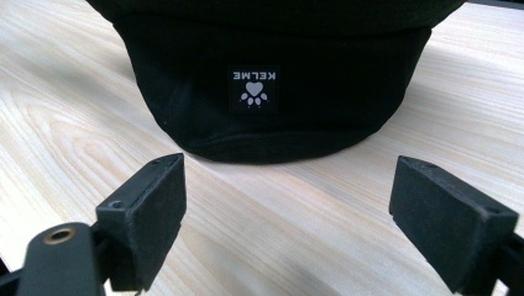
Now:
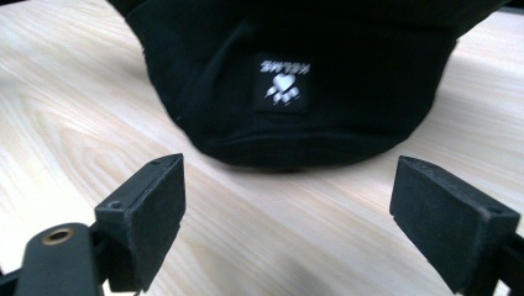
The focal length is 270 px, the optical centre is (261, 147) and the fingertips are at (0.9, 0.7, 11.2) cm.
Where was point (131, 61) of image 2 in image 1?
[119, 54]
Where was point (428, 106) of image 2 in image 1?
[398, 102]
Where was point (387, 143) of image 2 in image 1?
[360, 135]
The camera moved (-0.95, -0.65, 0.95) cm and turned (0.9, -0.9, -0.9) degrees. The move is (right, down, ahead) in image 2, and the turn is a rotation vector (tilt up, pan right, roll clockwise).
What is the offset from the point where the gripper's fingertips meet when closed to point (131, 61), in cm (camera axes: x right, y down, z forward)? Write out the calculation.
In image 1: (119, 54)
Lens distortion: small
Corrected for the turn = (119, 54) rotated by (-0.9, 0.9, 0.9) degrees = (127, 57)
Disparity in x = 127 − 131 = -4 px, too small to triangulate
Depth by eye ≈ 30.1 cm
Right of the camera ≈ -14.6 cm
Down from the camera ≈ -9.8 cm
From the fingertips = (right, down, depth) − fingertips = (-14.6, -9.8, 30.1) − (0.9, 0.7, 11.2) = (-15.5, -10.5, 18.9) cm
Would the fingertips close on that exact spot? no
